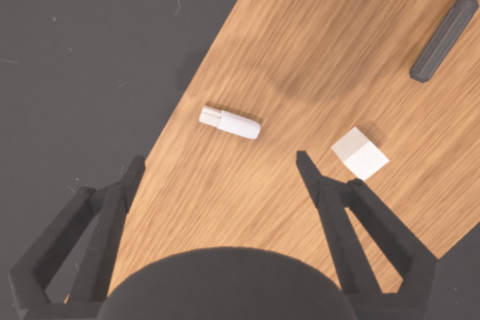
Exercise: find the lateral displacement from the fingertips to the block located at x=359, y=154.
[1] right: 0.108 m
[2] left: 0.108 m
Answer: 1
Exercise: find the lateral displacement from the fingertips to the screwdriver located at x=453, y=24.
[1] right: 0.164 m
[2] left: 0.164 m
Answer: 1
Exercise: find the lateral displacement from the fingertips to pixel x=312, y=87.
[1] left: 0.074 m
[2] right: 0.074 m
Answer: 2
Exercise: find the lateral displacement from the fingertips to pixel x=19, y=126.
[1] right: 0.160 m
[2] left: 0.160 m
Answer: 2
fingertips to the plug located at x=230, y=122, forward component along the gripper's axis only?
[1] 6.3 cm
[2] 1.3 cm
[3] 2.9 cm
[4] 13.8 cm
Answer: 1
